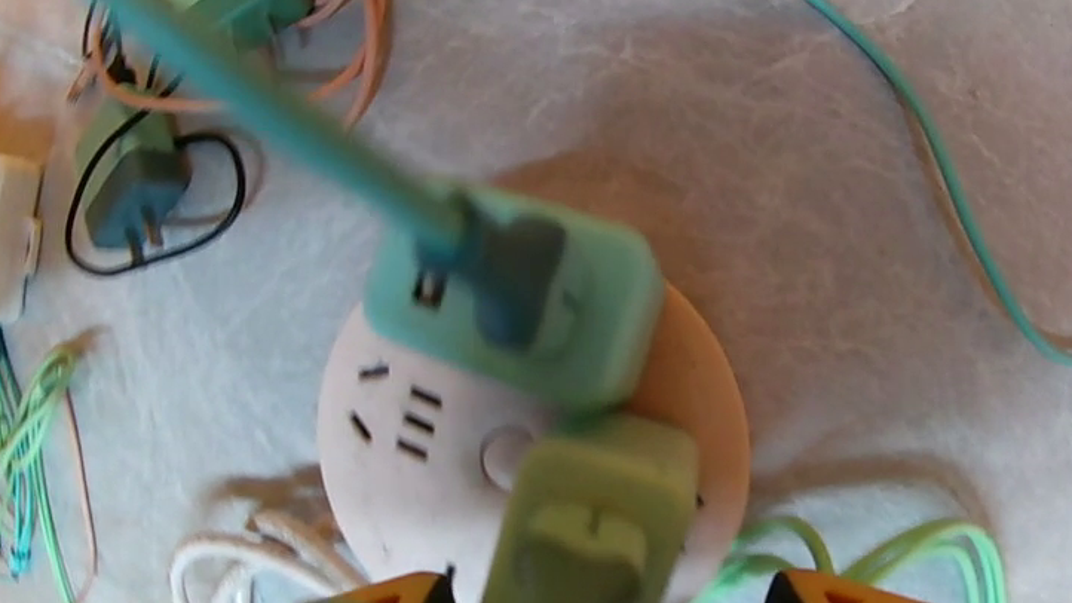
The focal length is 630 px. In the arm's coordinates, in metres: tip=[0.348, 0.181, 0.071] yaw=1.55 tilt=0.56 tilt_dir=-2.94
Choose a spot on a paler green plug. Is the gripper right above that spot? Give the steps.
Paler green plug: pixel (590, 541)
Going straight down, the gripper lands at: (622, 580)
Error right in the picture: about -0.002 m
Error up in the picture: about 0.012 m
Picture right, in the arm's axes = (cos(yaw), sin(yaw)) = (cos(1.55), sin(1.55)) = (0.021, 1.000)
Picture up, in the arm's axes = (-sin(yaw), cos(yaw)) = (-1.000, 0.021)
Move = error right * picture right + error up * picture up = -0.002 * (0.021, 1.000) + 0.012 * (-1.000, 0.021) = (-0.012, -0.002) m
Target = tip + move = (0.348, 0.181) + (-0.012, -0.002) = (0.336, 0.179) m
Distance to move = sqrt((-0.012)^2 + (-0.002)^2) = 0.012 m
Lined up (within 0.02 m)? 0.012 < 0.02, so yes
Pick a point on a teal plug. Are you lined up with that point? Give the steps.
Teal plug: pixel (515, 296)
Going straight down, the gripper lands at: (622, 580)
Error right in the picture: about -0.012 m
Error up in the picture: about 0.045 m
Picture right, in the arm's axes = (cos(yaw), sin(yaw)) = (cos(1.55), sin(1.55)) = (0.021, 1.000)
Picture up, in the arm's axes = (-sin(yaw), cos(yaw)) = (-1.000, 0.021)
Move = error right * picture right + error up * picture up = -0.012 * (0.021, 1.000) + 0.045 * (-1.000, 0.021) = (-0.045, -0.011) m
Target = tip + move = (0.348, 0.181) + (-0.045, -0.011) = (0.303, 0.170) m
Distance to move = sqrt((-0.045)^2 + (-0.011)^2) = 0.046 m
Lined up (within 0.02 m)? 0.046 >= 0.02, so no
